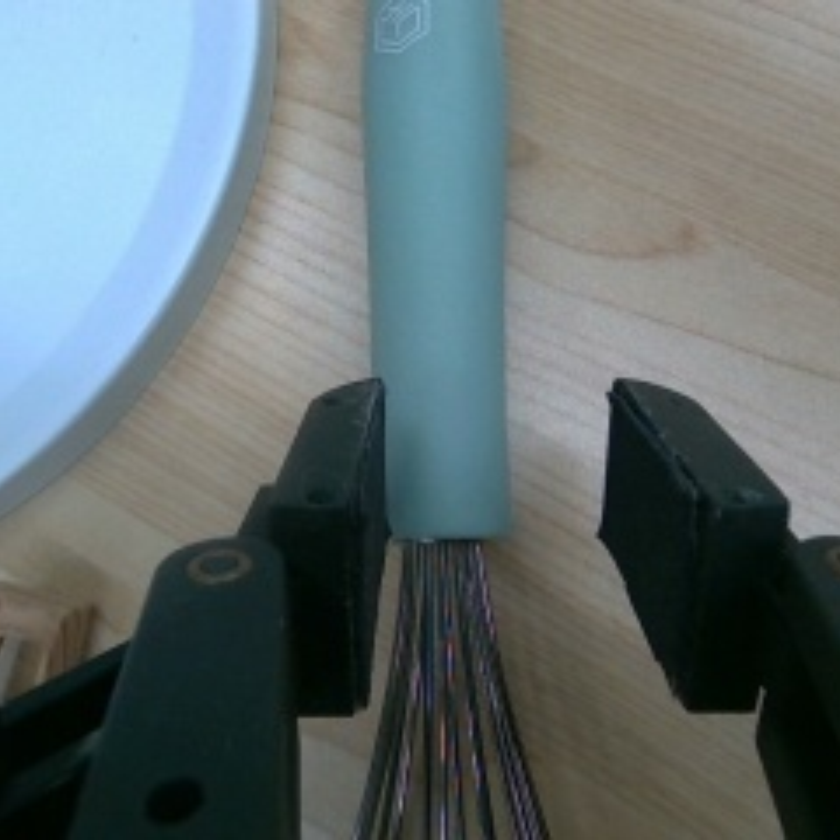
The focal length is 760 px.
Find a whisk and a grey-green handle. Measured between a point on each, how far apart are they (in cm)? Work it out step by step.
Whisk: at (425, 271), depth ≈ 10.1 cm
Grey-green handle: at (432, 57), depth ≈ 10.3 cm
Difference across the image ≈ 2.9 cm
Depth difference = 10.3 − 10.1 = 0.2 cm
Straight-line distance = √(difference across the image² + depth difference²) = √(2.9² + 0.2²) = 2.9 cm
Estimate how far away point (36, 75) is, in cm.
13.5
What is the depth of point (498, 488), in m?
0.102
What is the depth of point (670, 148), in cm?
14.3
